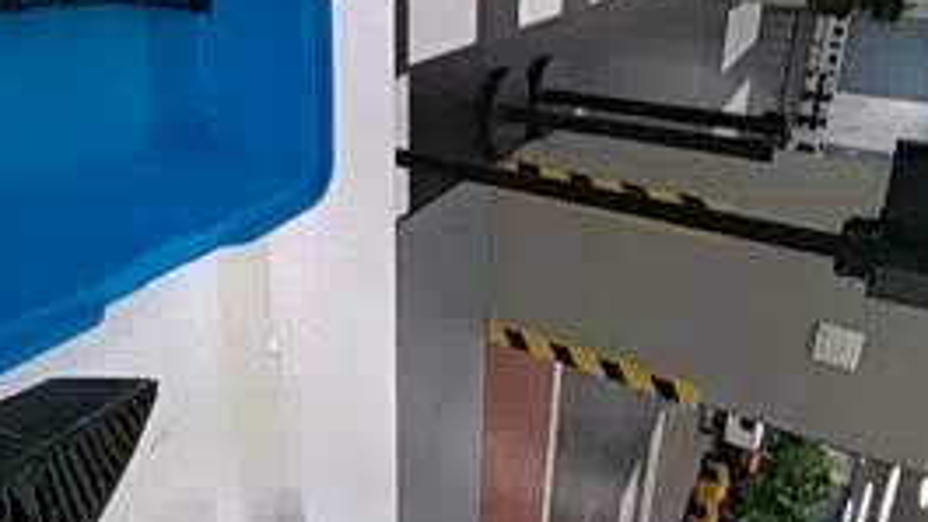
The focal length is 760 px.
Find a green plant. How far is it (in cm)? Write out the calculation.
Location: (789, 485)
Endpoints: (747, 500), (817, 500)
Size in the image = 817 − 747 = 70 px
Actual size ≈ 89.7 cm
Depth = focal length × actual size ÷ size in the image = 760 × 89.7 ÷ 70 = 973.9 cm
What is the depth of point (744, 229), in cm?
155.5
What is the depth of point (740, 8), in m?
6.74
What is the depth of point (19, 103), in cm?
34.3
